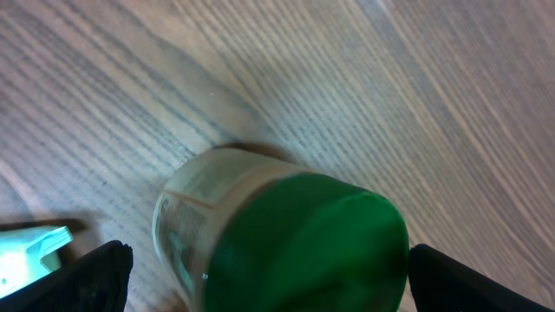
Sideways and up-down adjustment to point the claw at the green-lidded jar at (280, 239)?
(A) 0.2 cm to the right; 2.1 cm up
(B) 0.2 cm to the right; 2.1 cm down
A
